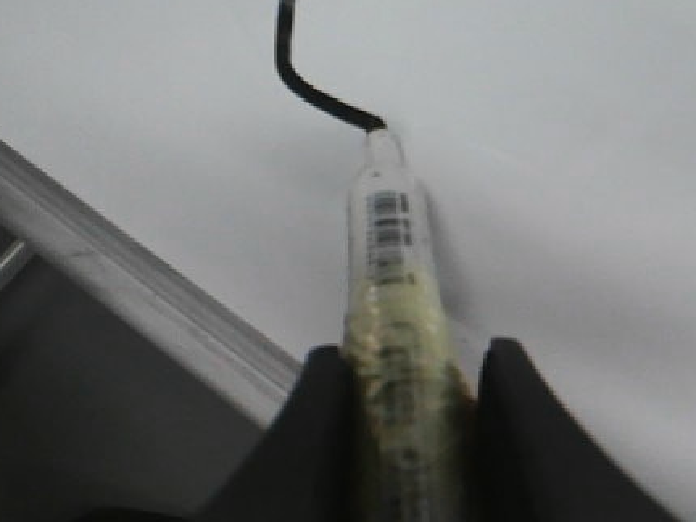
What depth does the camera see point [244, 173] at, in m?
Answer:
0.170 m.
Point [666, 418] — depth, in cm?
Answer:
14.6 cm.
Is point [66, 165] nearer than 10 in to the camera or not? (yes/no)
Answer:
Yes.
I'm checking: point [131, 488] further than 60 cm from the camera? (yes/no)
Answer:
Yes.
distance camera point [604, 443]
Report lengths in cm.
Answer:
15.3 cm.
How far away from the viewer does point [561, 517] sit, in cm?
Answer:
7.3 cm.
